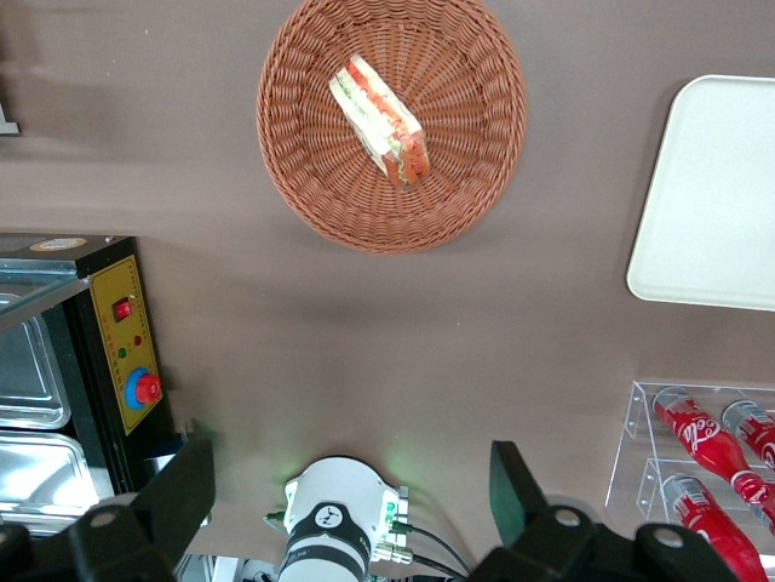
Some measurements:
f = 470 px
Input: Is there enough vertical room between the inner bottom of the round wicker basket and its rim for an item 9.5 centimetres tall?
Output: No
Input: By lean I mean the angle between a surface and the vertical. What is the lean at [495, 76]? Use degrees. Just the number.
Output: 32
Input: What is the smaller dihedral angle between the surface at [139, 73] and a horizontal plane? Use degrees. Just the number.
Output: 0
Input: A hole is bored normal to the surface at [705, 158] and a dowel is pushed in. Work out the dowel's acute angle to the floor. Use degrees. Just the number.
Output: 90
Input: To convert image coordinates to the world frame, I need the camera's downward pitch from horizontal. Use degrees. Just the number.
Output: 68
